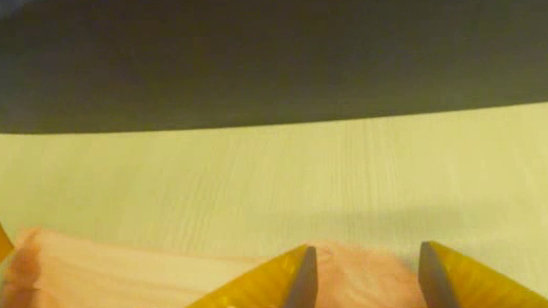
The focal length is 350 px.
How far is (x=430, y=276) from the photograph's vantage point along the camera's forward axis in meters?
0.120

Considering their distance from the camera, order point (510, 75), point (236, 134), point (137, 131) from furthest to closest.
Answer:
point (137, 131), point (236, 134), point (510, 75)

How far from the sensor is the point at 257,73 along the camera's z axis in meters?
0.265

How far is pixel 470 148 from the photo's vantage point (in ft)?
0.731

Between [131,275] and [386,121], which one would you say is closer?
[131,275]

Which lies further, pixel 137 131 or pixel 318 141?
pixel 137 131

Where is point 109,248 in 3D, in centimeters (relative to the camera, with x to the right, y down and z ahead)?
(-13.1, 8.5, 23.0)

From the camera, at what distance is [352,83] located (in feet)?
0.846

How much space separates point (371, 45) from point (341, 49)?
0.022 metres

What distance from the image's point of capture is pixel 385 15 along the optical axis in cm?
20.2

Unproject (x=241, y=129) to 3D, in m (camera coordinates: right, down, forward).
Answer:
(-0.029, -0.024, 0.302)

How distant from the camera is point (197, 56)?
26.0 centimetres

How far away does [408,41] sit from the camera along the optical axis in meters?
0.216

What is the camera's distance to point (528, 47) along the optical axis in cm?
19.4

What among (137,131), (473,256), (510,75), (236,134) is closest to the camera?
(473,256)

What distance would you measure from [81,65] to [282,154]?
0.227m

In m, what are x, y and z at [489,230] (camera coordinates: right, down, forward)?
(0.128, 0.060, 0.174)

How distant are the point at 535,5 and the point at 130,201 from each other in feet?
1.182

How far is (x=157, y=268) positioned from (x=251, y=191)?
9.5cm

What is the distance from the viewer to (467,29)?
19.5 centimetres

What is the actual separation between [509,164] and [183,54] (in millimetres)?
272

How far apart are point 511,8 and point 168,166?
1.009 ft

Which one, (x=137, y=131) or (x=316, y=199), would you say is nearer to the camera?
(x=316, y=199)
